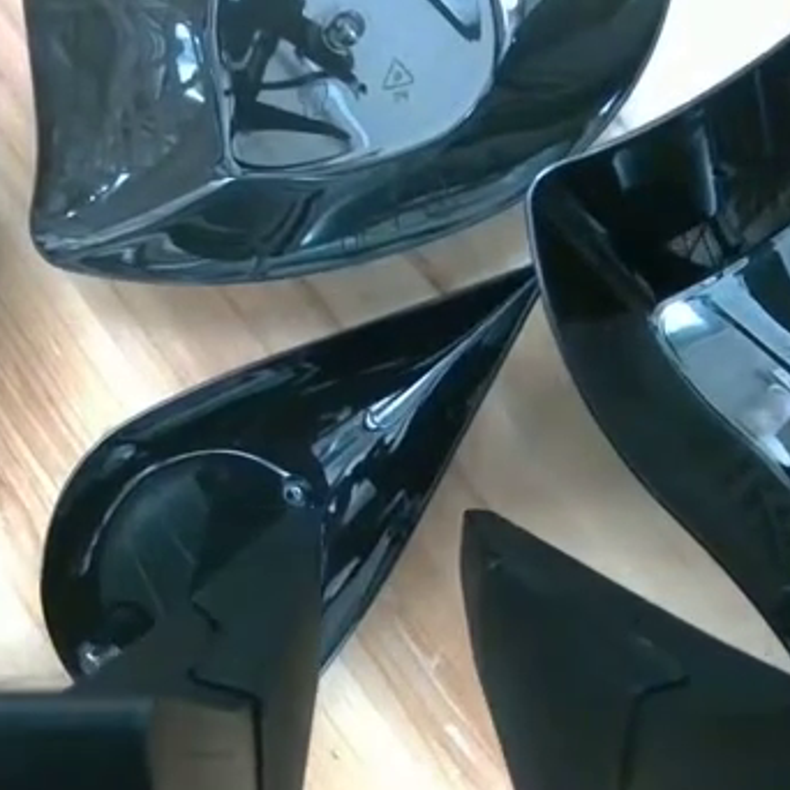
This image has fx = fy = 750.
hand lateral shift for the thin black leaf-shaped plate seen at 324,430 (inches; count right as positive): -0.4
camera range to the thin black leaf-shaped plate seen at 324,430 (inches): 4.2
